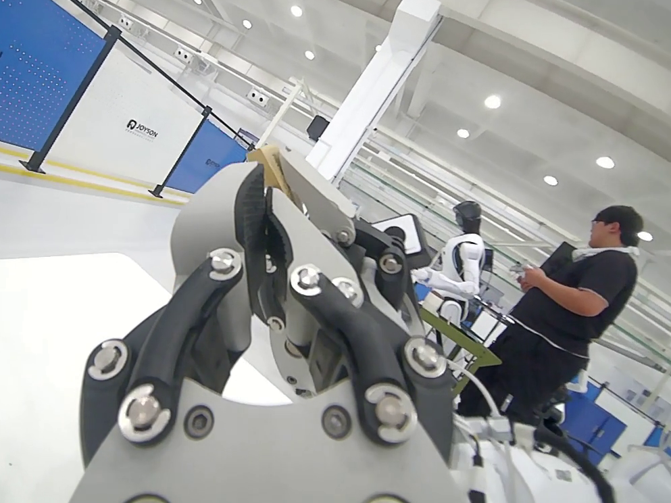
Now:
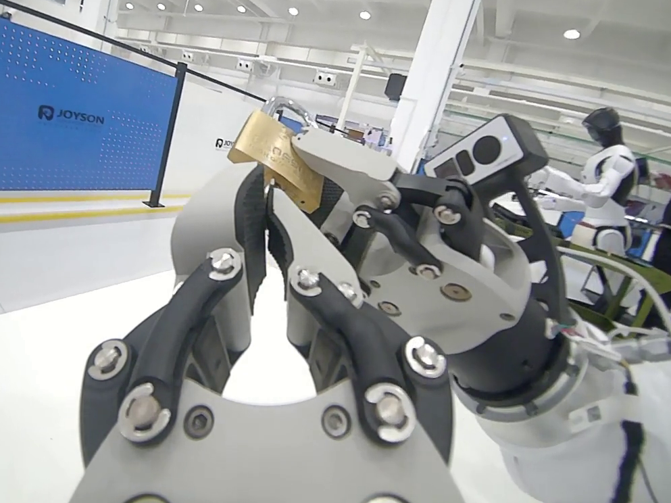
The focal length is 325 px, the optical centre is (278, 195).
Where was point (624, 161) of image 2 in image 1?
[477, 249]
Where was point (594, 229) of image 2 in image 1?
[441, 299]
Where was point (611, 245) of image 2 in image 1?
[451, 315]
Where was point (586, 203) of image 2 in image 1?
[440, 275]
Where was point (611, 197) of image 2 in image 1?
[461, 275]
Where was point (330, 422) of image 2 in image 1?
on the gripper
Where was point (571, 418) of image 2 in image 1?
hidden
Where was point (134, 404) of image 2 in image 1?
on the gripper
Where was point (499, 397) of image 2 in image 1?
hidden
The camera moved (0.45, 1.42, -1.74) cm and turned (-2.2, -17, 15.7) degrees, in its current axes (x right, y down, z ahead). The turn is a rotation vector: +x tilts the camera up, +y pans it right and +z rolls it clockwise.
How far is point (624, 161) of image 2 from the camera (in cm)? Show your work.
Same point in image 1: (477, 249)
Lens distortion: too large to triangulate
Estimated depth ~ 167.5 cm
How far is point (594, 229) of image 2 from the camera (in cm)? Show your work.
Same point in image 1: (441, 299)
Lens distortion: too large to triangulate
Estimated depth ~ 174.2 cm
